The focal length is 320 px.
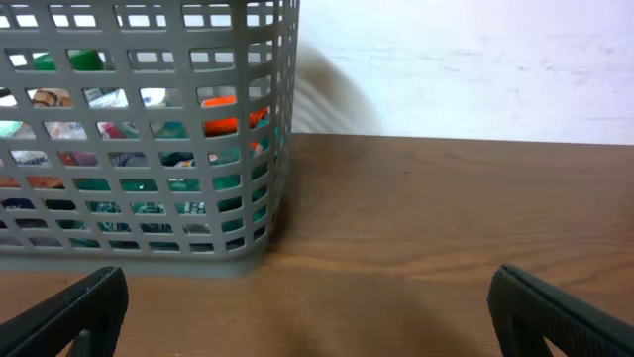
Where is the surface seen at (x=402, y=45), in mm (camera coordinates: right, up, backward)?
(147, 219, -532)

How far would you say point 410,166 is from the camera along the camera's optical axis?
20.36 inches

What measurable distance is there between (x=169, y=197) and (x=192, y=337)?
0.388ft

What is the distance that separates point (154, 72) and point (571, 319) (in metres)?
0.22

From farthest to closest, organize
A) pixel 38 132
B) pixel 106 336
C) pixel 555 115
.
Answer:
1. pixel 555 115
2. pixel 38 132
3. pixel 106 336

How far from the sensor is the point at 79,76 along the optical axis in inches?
7.55

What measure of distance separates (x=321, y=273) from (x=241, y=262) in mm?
80

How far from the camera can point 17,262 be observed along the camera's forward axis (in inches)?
11.91

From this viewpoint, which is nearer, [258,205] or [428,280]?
[258,205]

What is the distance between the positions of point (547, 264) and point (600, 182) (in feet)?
0.79

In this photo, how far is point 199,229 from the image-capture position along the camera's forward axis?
0.27 meters

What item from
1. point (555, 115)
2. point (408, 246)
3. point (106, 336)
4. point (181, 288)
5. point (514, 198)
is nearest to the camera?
point (106, 336)

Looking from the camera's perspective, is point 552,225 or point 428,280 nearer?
point 428,280

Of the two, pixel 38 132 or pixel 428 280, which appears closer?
pixel 38 132

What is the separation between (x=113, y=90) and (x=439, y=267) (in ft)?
1.06

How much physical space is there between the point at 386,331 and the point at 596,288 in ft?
0.70

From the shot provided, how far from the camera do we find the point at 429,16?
19.89 inches

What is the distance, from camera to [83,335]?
0.07 metres

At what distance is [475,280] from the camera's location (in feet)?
1.03

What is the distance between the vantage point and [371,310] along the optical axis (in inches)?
11.25

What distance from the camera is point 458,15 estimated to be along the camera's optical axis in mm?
500

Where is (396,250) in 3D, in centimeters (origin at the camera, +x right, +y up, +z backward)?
(9.1, -8.0, -35.2)

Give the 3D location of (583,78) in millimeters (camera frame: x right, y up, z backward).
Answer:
(447, 163, -527)
